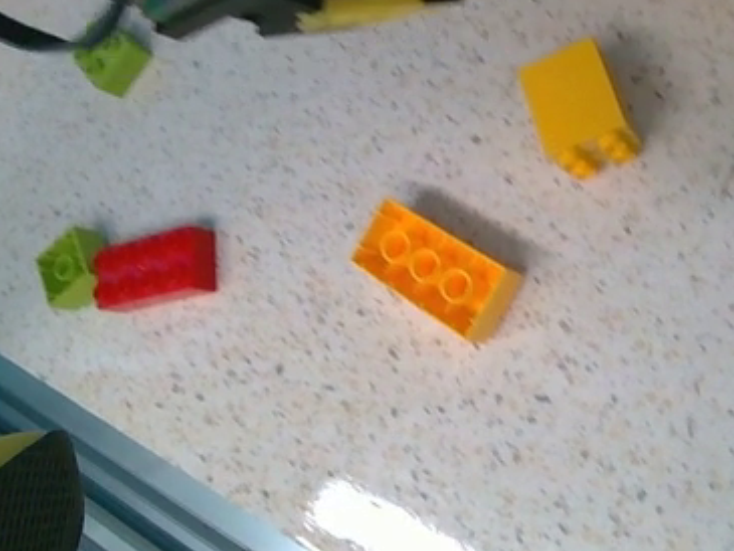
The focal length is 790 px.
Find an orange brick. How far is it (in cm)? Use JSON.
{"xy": [437, 268], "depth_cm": 31.1}
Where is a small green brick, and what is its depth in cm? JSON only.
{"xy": [69, 264], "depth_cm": 41.1}
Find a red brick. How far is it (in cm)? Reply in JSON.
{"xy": [155, 264], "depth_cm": 38.4}
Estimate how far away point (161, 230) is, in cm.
41.3
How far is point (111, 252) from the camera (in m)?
0.399
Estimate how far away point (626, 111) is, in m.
0.308
